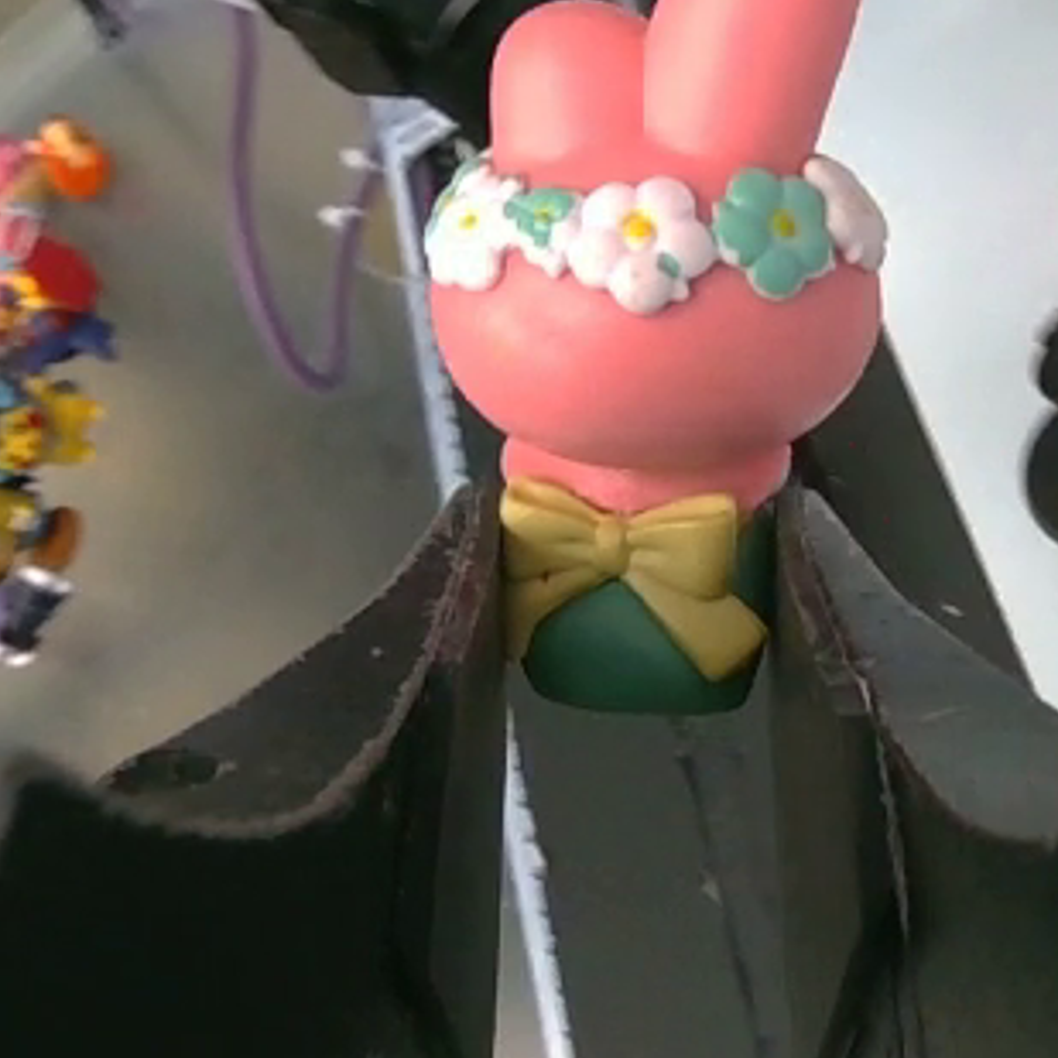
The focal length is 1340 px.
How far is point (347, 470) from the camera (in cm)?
51.6
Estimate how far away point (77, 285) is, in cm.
64.3
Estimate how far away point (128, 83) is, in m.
0.724
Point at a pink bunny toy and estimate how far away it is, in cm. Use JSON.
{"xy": [655, 268], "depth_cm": 10.9}
